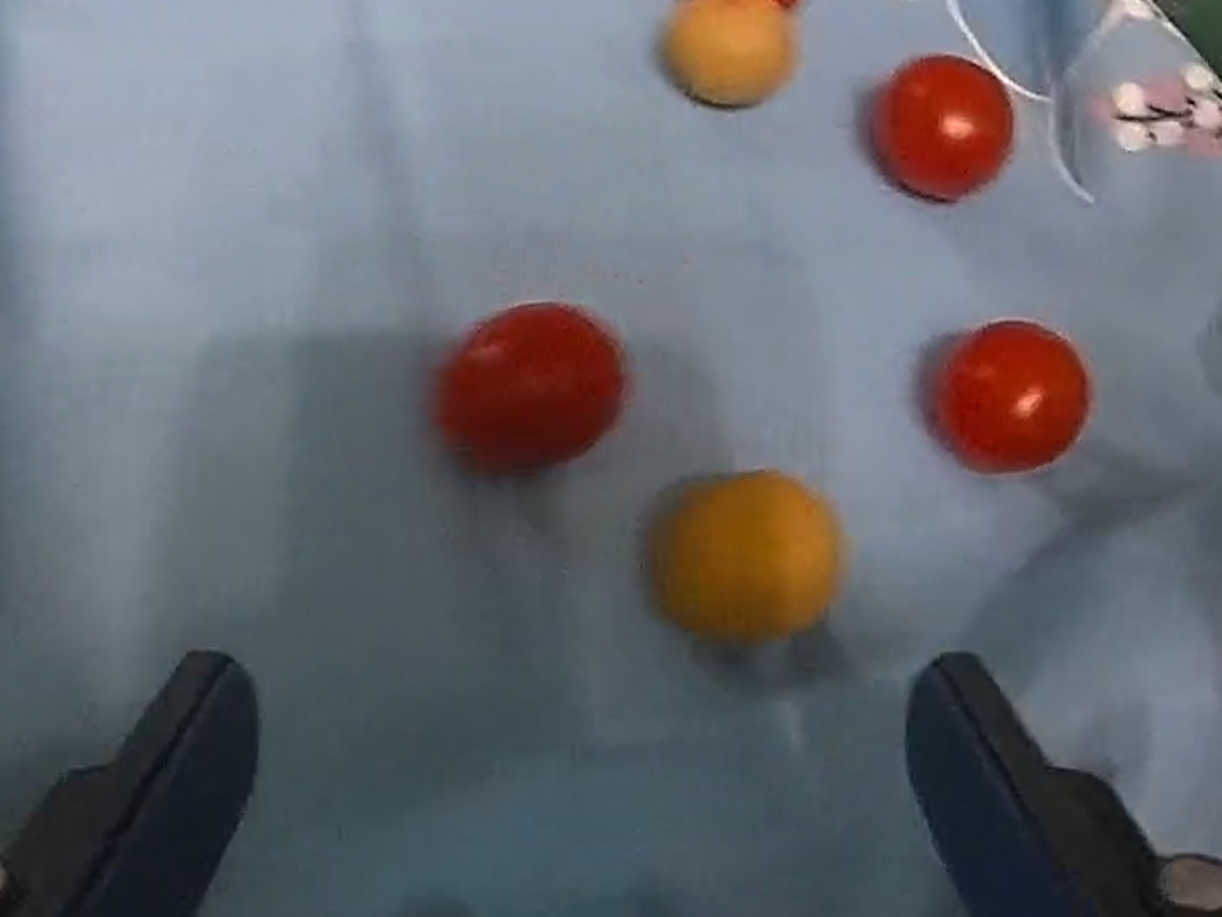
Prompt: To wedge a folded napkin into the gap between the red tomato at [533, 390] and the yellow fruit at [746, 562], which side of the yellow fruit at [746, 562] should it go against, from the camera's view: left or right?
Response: left

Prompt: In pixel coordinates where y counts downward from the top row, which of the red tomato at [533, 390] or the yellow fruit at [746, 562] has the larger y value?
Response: the yellow fruit

